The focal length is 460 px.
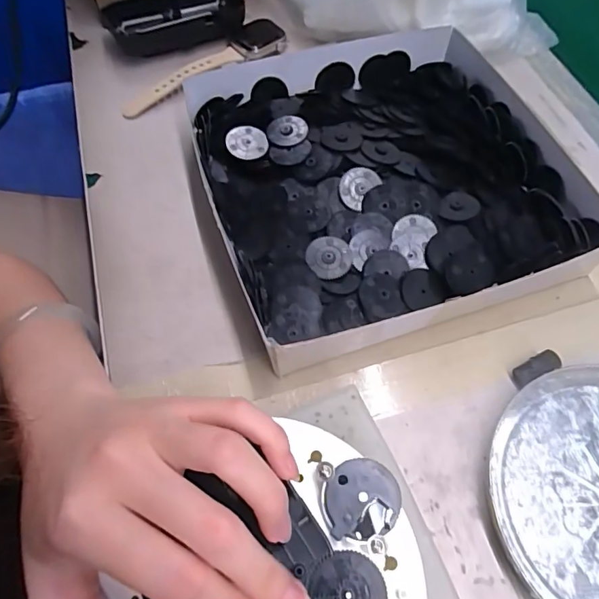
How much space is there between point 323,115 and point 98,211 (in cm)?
16.3

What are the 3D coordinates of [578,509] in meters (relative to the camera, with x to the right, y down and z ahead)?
(0.135, 0.101, 0.217)

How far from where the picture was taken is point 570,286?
0.904ft

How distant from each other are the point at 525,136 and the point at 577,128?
0.076 metres

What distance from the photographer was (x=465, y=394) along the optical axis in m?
0.245

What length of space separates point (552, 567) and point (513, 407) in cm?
7.4

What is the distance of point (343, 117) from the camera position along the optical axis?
1.033 feet

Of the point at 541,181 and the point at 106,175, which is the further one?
the point at 106,175

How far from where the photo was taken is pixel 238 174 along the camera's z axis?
30.3cm

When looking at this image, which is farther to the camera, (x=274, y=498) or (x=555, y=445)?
(x=555, y=445)

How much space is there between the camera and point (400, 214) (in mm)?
274

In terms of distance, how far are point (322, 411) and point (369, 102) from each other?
227 millimetres

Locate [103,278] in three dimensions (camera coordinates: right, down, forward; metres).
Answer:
(-0.117, -0.013, 0.278)

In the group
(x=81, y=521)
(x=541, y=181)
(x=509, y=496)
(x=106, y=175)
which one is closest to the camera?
(x=81, y=521)

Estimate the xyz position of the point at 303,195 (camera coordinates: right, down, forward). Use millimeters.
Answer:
(3, -64, 285)

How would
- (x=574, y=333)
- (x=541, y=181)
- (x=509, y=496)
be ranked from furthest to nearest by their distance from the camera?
(x=541, y=181)
(x=574, y=333)
(x=509, y=496)

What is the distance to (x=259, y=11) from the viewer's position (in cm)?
39.7

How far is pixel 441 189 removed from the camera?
0.288m

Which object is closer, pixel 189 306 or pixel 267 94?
pixel 189 306

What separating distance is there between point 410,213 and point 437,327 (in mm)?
69

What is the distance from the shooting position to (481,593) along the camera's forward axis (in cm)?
20.2

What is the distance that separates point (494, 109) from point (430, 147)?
5.7cm

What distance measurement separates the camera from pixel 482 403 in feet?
0.796
